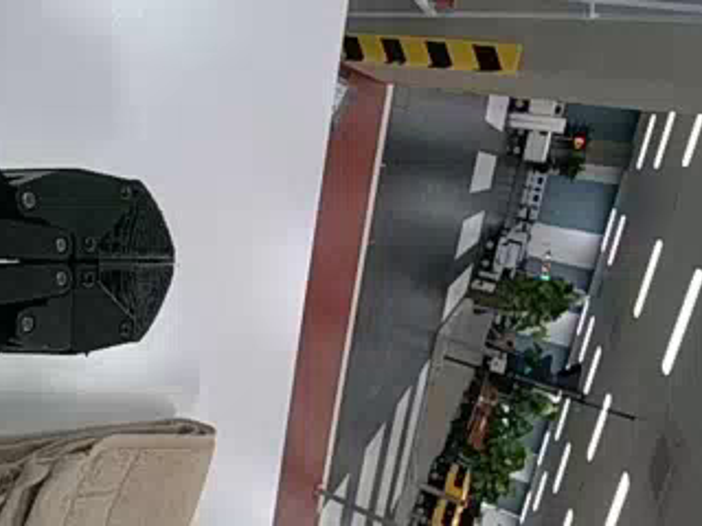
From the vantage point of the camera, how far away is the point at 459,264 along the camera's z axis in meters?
7.04

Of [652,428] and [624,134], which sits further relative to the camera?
[624,134]

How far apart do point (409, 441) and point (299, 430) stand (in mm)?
3899

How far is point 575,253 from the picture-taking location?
12.36m

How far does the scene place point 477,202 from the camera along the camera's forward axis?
23.855ft

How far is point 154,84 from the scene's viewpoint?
0.909ft

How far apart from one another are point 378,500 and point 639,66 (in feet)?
17.65

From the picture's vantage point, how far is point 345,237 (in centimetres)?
292.3

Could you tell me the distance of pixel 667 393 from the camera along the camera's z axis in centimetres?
527.1

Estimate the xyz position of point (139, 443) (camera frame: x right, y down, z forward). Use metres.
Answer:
(-0.132, 0.113, 0.290)

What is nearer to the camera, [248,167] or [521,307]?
[248,167]

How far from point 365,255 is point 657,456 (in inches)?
160.27

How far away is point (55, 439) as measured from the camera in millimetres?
262

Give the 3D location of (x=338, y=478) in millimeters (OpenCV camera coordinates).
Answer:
(-106, 1823, 4000)

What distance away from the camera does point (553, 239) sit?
41.083ft

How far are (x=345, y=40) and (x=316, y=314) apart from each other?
1496 millimetres

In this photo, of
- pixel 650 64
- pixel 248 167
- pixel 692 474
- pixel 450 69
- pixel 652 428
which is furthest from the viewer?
pixel 652 428

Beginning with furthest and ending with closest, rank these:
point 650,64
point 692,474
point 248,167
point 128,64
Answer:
1. point 692,474
2. point 650,64
3. point 248,167
4. point 128,64

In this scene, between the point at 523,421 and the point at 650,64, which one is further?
the point at 523,421

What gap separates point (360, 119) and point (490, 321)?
765.6cm

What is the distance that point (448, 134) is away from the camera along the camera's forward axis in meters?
4.65

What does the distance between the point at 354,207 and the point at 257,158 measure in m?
2.55

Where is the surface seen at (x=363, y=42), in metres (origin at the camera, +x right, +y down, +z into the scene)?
(0.049, -0.929, 1.992)
